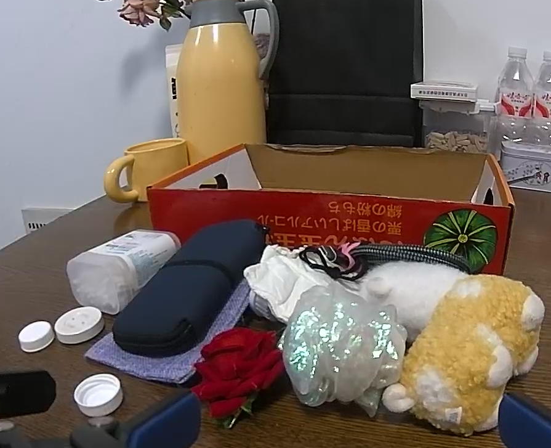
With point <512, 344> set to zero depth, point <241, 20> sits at 46.4 cm.
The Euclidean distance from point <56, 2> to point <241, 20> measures 76.2 cm.
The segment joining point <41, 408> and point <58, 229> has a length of 46.8 cm.
